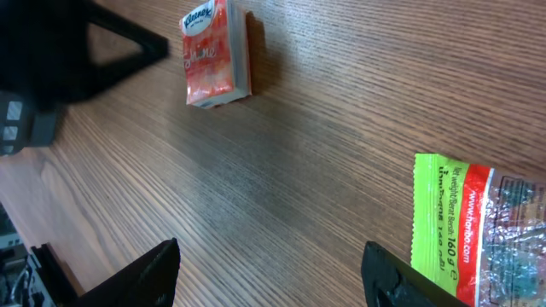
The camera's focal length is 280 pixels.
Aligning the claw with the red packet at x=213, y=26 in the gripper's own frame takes 1.6 in left and 2.8 in up.
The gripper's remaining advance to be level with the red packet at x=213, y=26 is 5.8 in.
